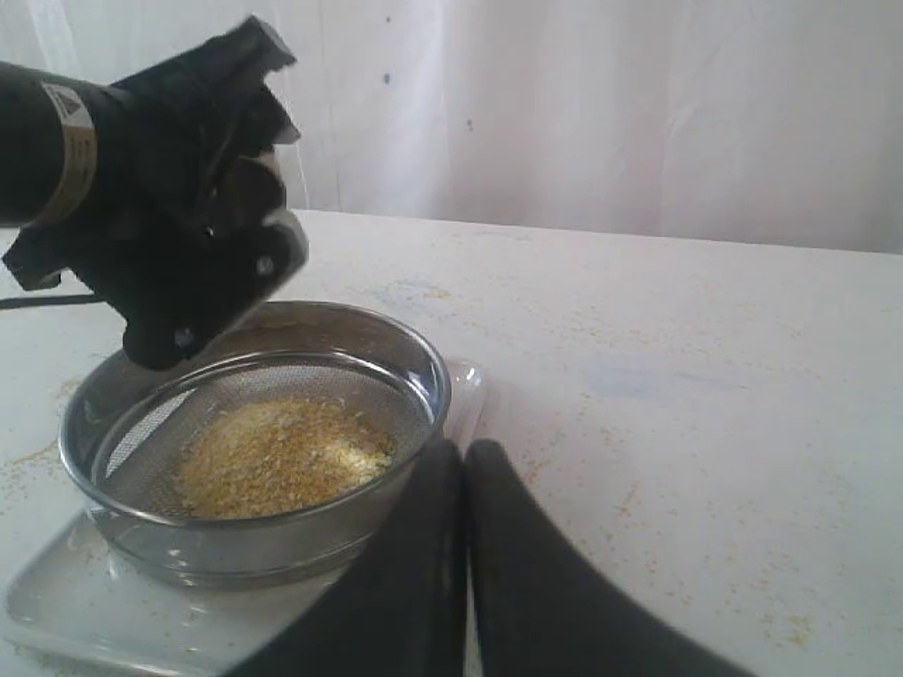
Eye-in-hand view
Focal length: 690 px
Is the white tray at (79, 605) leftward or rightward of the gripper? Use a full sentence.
To bring the tool in line with the white tray at (79, 605), nudge it left.
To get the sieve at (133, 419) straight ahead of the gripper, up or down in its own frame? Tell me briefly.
Shift down.
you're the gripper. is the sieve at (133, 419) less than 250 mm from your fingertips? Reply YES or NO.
NO
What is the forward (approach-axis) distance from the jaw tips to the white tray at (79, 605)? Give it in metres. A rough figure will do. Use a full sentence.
For the fingertips to be even with the white tray at (79, 605), the arm must advance 0.16 m.
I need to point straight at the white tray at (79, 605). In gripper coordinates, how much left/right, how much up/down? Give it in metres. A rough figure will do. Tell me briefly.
Move the gripper 0.17 m left and 0.17 m down.
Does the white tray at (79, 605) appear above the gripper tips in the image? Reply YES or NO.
NO.
